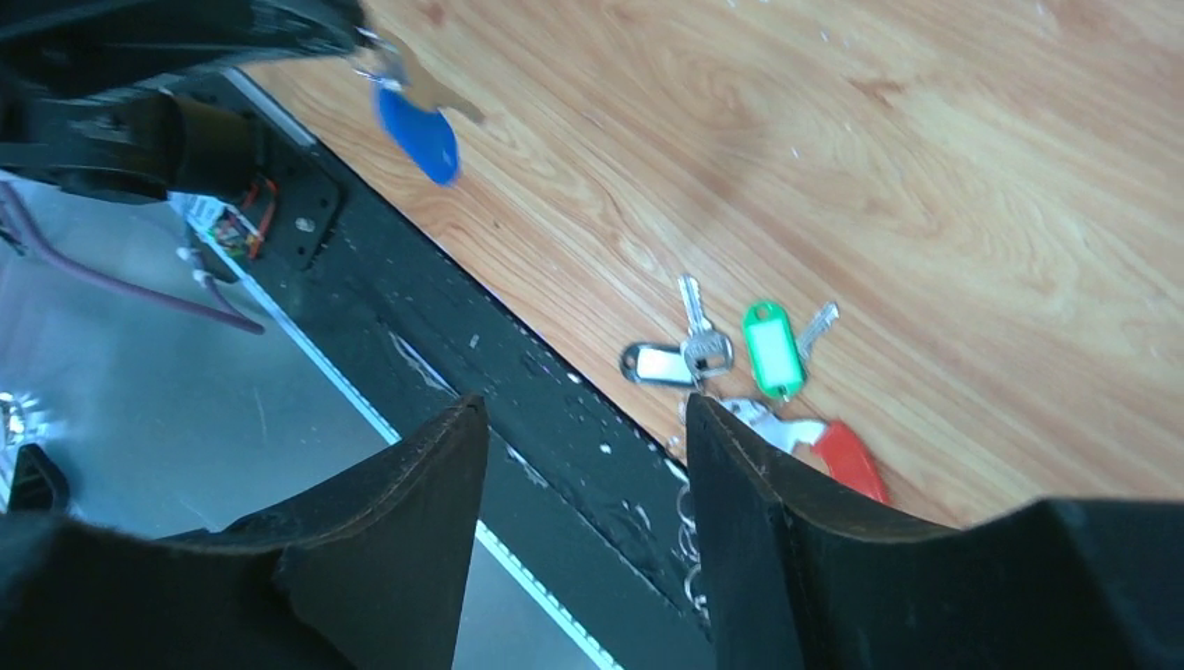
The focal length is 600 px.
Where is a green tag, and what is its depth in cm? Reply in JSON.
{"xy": [778, 370], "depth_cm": 29.4}
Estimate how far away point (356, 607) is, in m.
0.065
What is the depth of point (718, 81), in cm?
30.0
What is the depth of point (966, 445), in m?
0.267
